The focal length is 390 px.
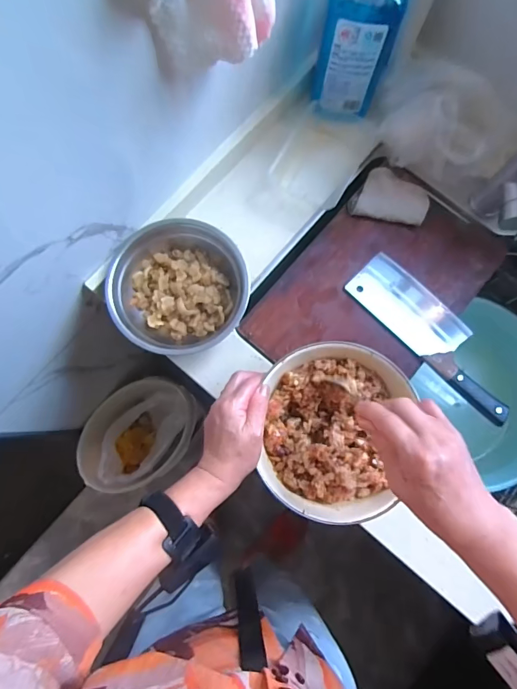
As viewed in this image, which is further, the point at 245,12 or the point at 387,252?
the point at 387,252

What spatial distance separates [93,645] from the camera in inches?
12.15

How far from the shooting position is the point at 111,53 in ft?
1.125

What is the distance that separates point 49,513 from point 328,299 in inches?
58.92

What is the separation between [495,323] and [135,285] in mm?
615

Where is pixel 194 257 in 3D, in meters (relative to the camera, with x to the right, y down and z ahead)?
(-0.091, -0.124, 0.562)

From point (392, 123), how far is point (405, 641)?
135.1cm

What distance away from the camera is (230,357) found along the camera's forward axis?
21.59 inches

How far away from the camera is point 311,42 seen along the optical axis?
21.75 inches

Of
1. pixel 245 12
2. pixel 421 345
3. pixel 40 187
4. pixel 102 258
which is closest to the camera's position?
pixel 245 12

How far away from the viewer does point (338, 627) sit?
3.921ft

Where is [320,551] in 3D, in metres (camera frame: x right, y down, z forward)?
(0.194, 0.648, 1.235)

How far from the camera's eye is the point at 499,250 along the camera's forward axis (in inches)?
24.00

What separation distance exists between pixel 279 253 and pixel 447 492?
0.395 meters

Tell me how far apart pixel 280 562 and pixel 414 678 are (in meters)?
0.489

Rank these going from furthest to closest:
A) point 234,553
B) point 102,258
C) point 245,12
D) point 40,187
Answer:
point 234,553, point 102,258, point 40,187, point 245,12

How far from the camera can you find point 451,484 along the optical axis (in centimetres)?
30.9

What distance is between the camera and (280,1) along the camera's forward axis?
0.486m

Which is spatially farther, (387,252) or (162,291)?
(387,252)

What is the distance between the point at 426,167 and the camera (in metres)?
0.632

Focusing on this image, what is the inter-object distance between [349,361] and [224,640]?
1.076 ft

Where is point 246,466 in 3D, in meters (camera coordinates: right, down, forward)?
(-0.012, 0.131, 0.423)

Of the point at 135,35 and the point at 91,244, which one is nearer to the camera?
the point at 135,35
